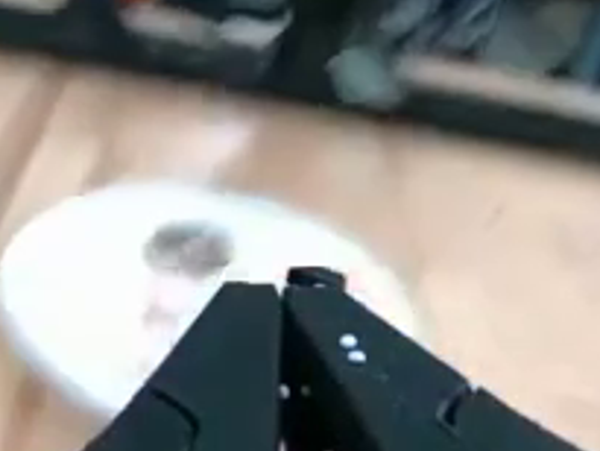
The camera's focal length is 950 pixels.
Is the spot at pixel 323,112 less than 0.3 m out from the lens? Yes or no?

No.

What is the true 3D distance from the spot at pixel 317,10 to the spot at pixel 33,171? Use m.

~0.261 m.

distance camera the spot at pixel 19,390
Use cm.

~38.0 cm.

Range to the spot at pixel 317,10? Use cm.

~69.2 cm.

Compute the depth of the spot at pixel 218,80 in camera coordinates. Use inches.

~27.5 in.

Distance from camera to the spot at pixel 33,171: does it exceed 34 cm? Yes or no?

Yes.

